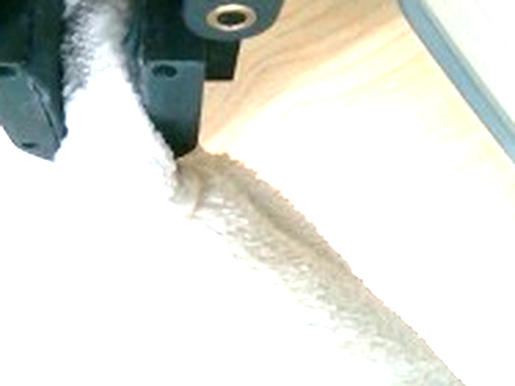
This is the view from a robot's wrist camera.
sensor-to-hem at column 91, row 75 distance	8.9 cm
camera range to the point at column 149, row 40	7.6 cm
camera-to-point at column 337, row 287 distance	9.7 cm
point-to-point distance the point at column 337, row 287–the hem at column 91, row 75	5.0 cm
